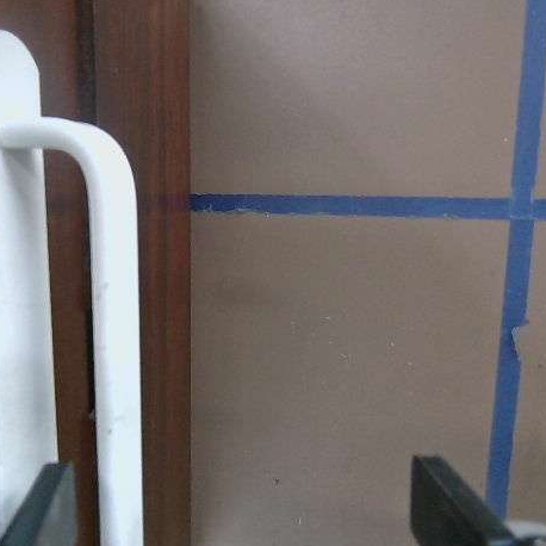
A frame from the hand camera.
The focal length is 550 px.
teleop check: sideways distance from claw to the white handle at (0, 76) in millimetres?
61 millimetres left.
